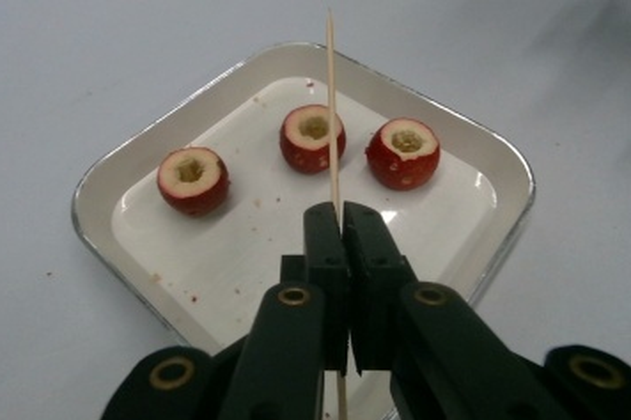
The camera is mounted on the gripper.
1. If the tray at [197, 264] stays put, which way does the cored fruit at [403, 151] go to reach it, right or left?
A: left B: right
A
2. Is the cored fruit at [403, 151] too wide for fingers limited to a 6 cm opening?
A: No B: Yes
A
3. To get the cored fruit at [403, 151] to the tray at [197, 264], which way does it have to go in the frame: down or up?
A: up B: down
B
